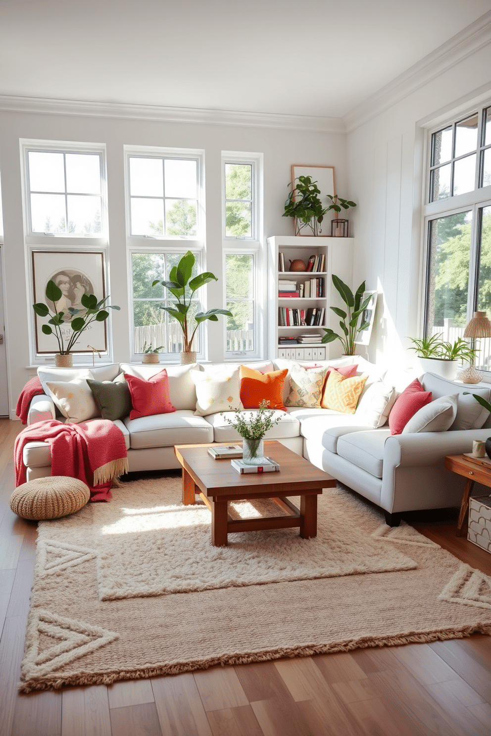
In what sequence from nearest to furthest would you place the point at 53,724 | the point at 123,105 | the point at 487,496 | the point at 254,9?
the point at 53,724 < the point at 487,496 < the point at 254,9 < the point at 123,105

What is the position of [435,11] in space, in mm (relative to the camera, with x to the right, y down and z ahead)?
(1435, -2696, 4367)

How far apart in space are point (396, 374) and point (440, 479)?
1.37 meters

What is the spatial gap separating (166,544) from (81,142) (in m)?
5.05

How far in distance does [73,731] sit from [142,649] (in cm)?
44

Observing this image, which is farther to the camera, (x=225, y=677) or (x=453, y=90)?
(x=453, y=90)

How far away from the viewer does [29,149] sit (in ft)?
21.8

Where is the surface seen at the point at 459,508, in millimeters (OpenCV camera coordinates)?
(1491, 977, 4023)

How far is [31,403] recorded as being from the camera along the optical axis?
189 inches

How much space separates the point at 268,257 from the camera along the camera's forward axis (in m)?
7.12

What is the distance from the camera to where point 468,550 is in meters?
3.31

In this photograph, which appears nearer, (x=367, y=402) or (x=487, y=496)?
(x=487, y=496)

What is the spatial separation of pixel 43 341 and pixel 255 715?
5.62 m

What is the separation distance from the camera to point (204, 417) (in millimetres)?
5066

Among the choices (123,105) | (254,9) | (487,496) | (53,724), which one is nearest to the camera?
(53,724)

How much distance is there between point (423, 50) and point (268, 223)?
261 centimetres

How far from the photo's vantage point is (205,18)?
14.8 feet

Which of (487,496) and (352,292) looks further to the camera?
(352,292)

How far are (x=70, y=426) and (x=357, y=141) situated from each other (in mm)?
4884

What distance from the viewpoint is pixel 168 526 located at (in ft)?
11.9

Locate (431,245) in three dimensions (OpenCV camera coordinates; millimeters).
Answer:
(1845, -1221, 5734)

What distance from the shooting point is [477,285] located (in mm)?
5023

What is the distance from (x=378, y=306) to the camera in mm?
6531
